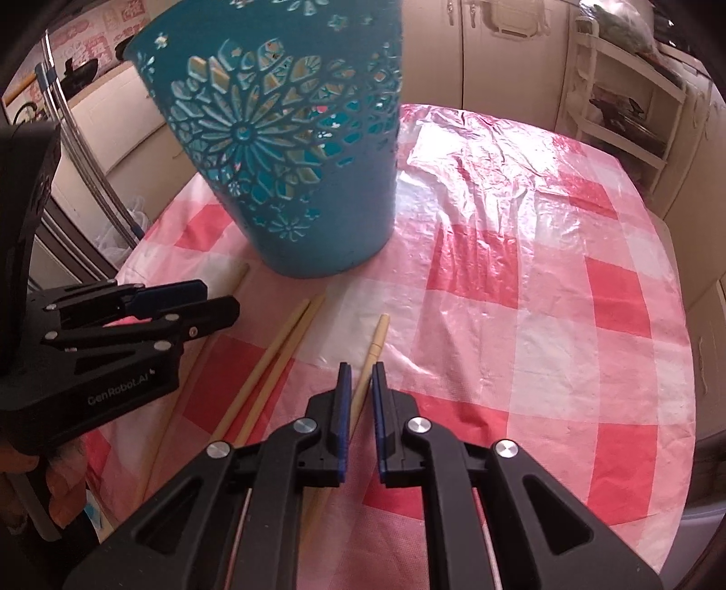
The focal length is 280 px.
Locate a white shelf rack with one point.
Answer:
[635, 105]

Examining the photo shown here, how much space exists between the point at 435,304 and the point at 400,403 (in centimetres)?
6.8

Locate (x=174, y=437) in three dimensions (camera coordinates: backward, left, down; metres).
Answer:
(-0.120, 0.109, 0.077)

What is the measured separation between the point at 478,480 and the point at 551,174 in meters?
0.259

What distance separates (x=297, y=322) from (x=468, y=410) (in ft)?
0.327

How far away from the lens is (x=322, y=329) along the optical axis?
147 millimetres

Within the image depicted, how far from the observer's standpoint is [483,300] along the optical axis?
14.3cm

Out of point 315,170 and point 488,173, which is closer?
point 315,170

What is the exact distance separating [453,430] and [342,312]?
0.083 metres

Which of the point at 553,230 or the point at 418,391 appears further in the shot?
the point at 553,230

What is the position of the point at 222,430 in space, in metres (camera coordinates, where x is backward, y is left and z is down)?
(-0.121, 0.073, 0.066)

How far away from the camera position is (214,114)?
71 mm

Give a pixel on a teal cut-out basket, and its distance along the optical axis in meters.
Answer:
[295, 159], 0.095 meters

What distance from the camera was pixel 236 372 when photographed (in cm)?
13.9

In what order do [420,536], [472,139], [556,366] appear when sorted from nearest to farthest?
[420,536], [556,366], [472,139]

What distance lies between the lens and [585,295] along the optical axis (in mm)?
133

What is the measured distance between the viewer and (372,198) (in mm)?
132

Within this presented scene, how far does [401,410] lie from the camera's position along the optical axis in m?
0.090

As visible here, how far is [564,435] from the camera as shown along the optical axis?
9.6 cm
